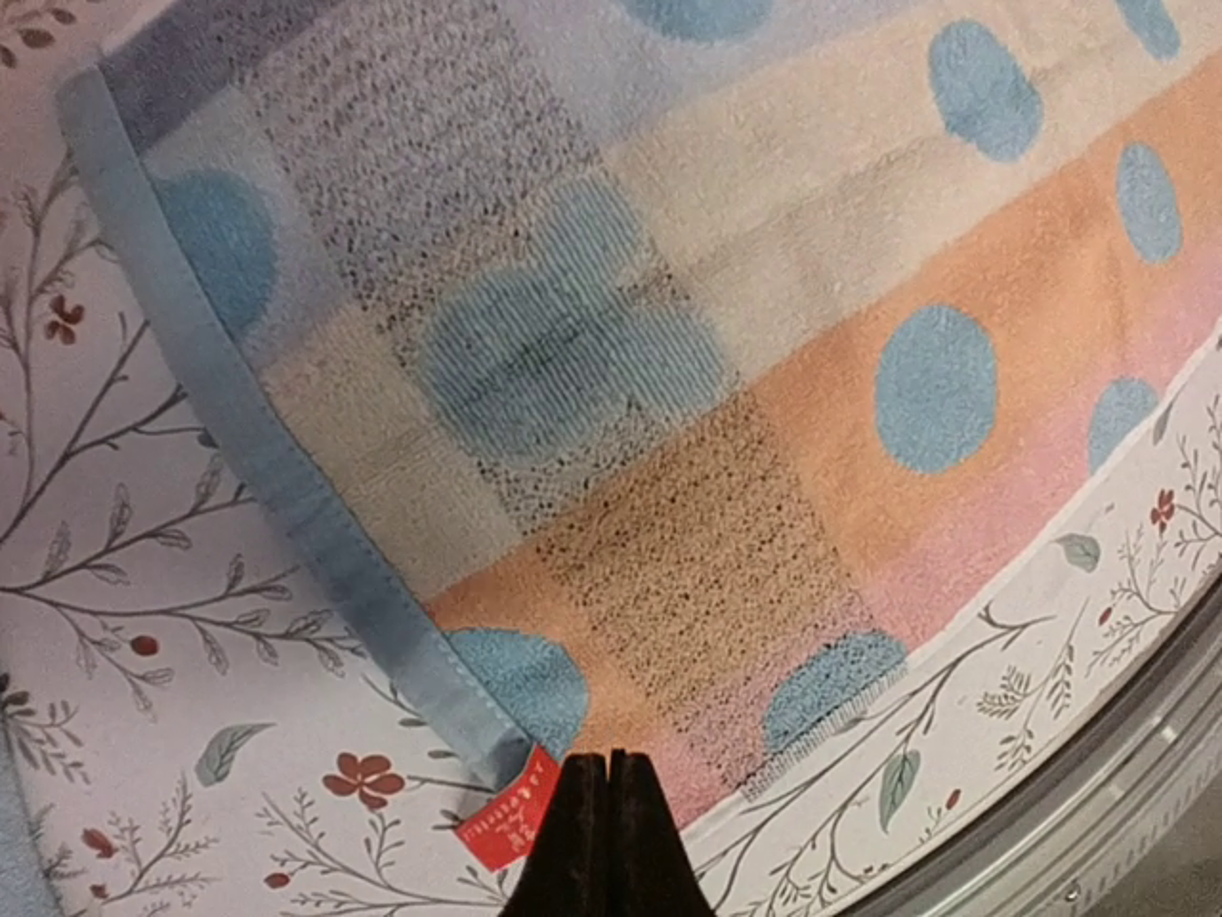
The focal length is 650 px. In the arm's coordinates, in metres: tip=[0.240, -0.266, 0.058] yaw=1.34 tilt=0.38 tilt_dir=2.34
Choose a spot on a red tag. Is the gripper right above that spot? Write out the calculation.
Red tag: at (503, 830)
Going straight down, the gripper lands at: (559, 644)
Offset right in the image ≈ -0.016 m
Offset up in the image ≈ -0.053 m
Image right, in the arm's axes = (cos(yaw), sin(yaw)) = (cos(1.34), sin(1.34)) = (0.229, 0.973)
Image up, in the arm's axes = (-sin(yaw), cos(yaw)) = (-0.973, 0.229)
Move = offset right × image right + offset up × image up = -0.016 × (0.229, 0.973) + (-0.053) × (-0.973, 0.229) = (0.048, -0.028) m
Target = tip + move = (0.240, -0.266) + (0.048, -0.028) = (0.288, -0.294) m
Distance to move = √(0.048² + (-0.028)²) = 0.056 m
Lined up (within 0.02 m)? 0.056 ≥ 0.02, so no
